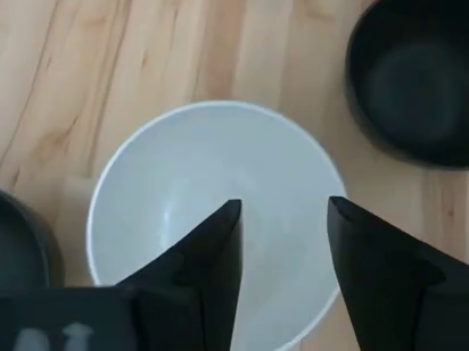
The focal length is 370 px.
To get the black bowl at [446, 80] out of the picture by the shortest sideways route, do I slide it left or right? right
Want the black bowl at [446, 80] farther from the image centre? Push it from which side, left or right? left
